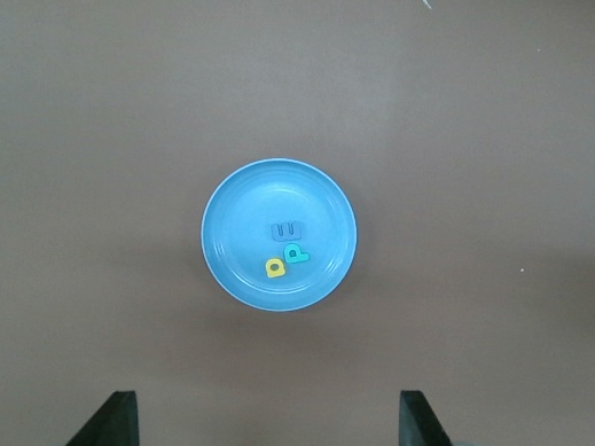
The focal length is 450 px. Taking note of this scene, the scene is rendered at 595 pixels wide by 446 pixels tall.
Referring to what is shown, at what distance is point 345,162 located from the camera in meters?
0.582

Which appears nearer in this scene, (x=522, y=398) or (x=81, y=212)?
(x=81, y=212)

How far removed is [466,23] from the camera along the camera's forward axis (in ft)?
1.840

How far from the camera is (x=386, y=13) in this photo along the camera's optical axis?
0.558 meters

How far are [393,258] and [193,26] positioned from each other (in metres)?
0.394

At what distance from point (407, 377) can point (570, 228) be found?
30.2 cm

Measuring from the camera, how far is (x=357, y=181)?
0.585 m

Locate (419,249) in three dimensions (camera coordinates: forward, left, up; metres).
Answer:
(0.598, -0.164, -0.036)

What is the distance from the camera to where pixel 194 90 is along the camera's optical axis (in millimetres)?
567

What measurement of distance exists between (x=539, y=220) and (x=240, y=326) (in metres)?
0.430

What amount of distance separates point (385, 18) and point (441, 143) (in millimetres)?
173

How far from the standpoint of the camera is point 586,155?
1.917 ft

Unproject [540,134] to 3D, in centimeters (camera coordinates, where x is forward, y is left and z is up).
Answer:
(58.0, -31.8, 11.5)

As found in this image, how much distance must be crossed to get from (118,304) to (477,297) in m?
0.492

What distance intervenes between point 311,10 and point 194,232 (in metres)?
0.319

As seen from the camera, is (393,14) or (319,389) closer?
(393,14)

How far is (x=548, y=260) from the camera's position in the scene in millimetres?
603

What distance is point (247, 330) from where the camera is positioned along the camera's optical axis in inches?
24.01

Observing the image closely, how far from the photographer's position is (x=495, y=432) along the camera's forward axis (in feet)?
2.082

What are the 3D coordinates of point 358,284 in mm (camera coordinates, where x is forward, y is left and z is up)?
(603, -83, -84)

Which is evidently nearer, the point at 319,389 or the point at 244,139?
the point at 244,139
